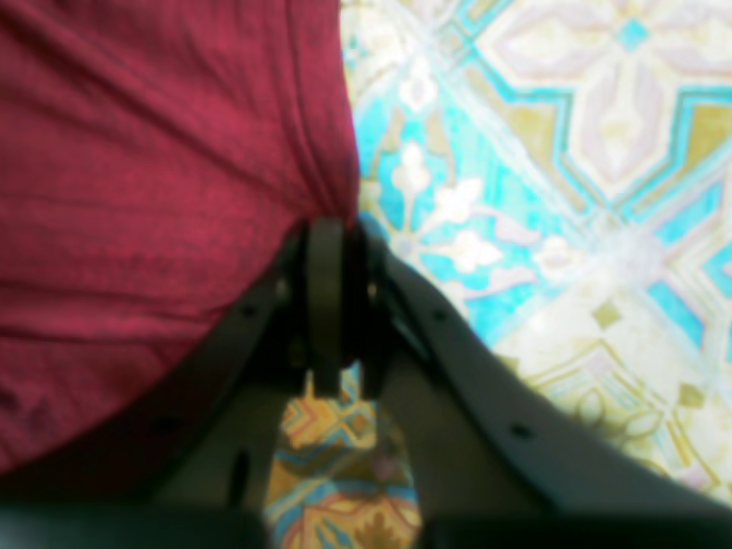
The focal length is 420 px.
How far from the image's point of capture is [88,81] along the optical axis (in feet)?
0.454

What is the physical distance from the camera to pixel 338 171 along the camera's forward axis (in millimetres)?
135

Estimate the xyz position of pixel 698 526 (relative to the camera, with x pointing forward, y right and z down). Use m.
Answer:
(0.041, 0.032, 0.024)

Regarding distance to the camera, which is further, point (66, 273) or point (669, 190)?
point (66, 273)

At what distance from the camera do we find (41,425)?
6.16 inches

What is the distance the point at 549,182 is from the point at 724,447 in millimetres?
95

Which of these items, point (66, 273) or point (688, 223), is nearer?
point (688, 223)

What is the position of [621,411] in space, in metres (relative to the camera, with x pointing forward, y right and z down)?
(0.135, 0.079, 0.043)

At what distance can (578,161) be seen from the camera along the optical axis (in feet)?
0.433

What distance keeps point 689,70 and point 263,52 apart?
0.417 feet

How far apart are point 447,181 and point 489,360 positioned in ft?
0.262

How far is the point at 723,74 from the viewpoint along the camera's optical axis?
125 millimetres

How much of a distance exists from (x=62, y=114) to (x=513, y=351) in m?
0.177

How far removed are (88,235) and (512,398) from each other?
15.2cm

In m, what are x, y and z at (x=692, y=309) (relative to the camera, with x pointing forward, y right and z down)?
(0.130, 0.097, 0.010)

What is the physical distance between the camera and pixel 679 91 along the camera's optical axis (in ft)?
0.416

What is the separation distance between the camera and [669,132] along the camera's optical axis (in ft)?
0.419

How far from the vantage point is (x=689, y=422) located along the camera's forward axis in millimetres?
132

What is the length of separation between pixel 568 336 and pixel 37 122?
7.80 inches

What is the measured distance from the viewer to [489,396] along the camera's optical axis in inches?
2.53
